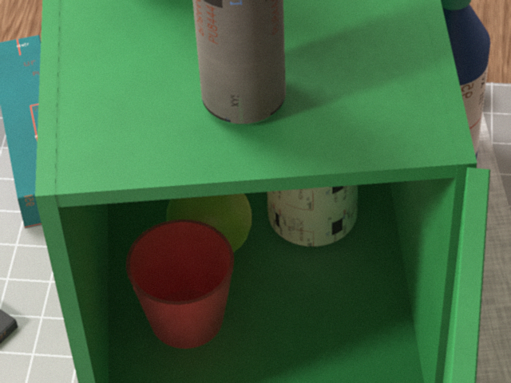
In this image, the depth of the cup at column 180, row 276 is roughly 118.2cm.
The segment joining point column 61, row 365 and the cup at column 180, row 276 has a length of 11.8cm.
The picture puts point column 413, row 244 at a depth of 113.3cm.
The range from the camera to point column 257, row 338 is 116.3cm.
From the viewpoint of this photo, point column 61, row 365 is 116.9cm away.
The camera depth at point column 477, row 95 is 120.9cm.
